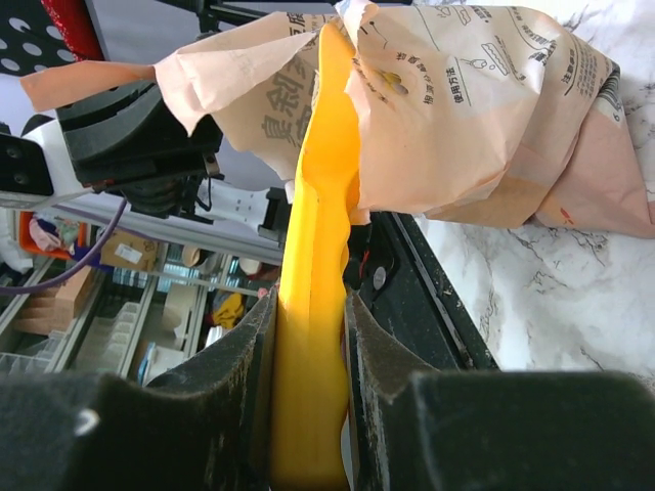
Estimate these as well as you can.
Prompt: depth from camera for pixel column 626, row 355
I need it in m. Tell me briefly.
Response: Estimated at 0.215 meters.

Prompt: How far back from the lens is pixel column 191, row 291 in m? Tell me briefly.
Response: It's 2.739 meters away.

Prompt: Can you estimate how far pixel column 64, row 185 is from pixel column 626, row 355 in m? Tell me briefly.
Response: Best guess: 0.363 meters.

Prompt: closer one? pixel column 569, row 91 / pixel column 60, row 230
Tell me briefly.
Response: The nearer one is pixel column 569, row 91.

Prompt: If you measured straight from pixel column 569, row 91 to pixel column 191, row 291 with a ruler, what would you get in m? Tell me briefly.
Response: My estimate is 2.778 meters.

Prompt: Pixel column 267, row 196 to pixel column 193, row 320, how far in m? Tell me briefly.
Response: Around 2.240 meters, point to point.

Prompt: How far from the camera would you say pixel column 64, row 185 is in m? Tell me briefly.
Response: Looks like 0.274 meters.

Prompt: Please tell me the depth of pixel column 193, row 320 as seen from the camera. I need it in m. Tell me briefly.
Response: 2.557 meters, roughly.

